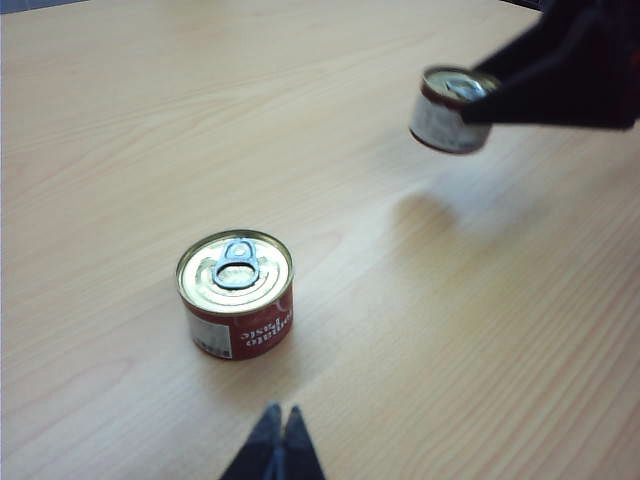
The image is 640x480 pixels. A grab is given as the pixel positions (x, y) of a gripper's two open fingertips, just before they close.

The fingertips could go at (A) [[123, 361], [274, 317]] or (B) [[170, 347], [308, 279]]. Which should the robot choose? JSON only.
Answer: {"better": "B", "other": "finger_hits_object"}

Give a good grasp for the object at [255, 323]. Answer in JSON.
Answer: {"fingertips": [[162, 320], [313, 293]]}

